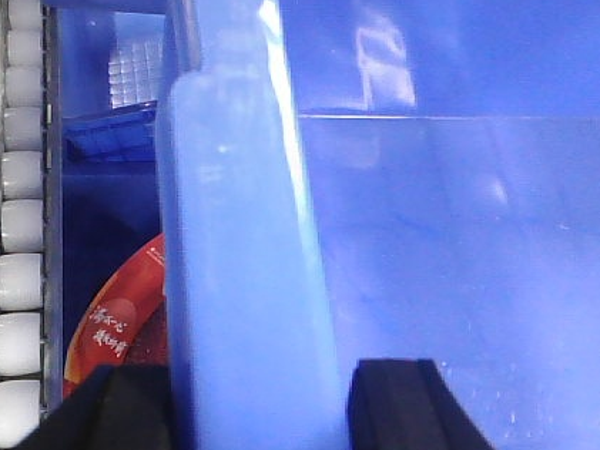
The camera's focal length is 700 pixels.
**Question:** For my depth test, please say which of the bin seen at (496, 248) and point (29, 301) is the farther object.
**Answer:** point (29, 301)

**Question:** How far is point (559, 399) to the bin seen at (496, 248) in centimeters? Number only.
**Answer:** 7

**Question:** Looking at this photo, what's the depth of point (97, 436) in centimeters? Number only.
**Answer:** 8

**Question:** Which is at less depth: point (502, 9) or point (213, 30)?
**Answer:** point (213, 30)

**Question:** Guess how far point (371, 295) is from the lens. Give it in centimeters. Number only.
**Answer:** 30

